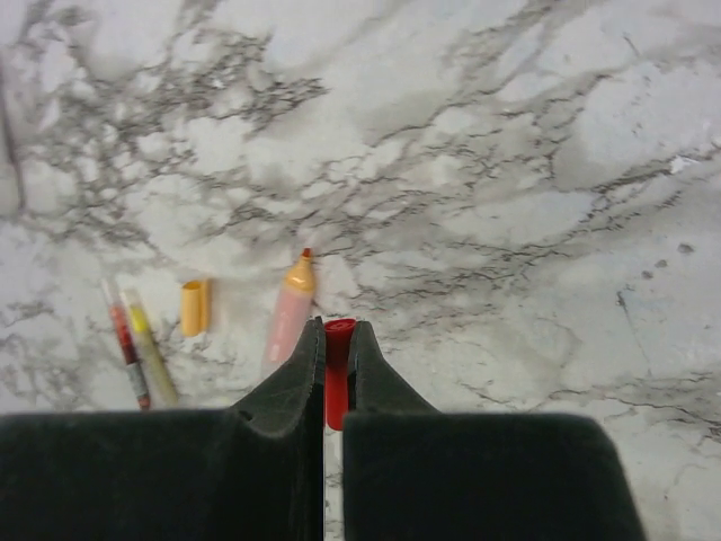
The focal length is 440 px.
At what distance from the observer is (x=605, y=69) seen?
7.87 inches

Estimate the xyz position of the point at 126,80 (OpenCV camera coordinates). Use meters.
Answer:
(-0.192, -0.156, 0.353)

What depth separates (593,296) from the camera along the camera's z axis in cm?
21.8

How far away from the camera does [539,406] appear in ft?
0.787

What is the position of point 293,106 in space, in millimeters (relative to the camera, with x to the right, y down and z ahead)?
(-45, -107, 282)

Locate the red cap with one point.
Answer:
[337,395]

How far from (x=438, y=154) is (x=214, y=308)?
21.1 centimetres

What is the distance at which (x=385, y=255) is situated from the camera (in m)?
0.269

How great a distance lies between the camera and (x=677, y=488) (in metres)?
0.214

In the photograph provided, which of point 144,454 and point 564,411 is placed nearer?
point 144,454

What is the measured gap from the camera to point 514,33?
21.5 centimetres

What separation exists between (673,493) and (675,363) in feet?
0.220

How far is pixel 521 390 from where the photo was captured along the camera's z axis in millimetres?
243

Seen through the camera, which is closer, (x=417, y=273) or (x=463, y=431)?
(x=463, y=431)

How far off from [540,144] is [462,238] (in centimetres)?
6.1

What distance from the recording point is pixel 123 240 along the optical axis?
388 millimetres

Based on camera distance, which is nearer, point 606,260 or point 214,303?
point 606,260

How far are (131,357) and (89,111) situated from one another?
22.2 cm
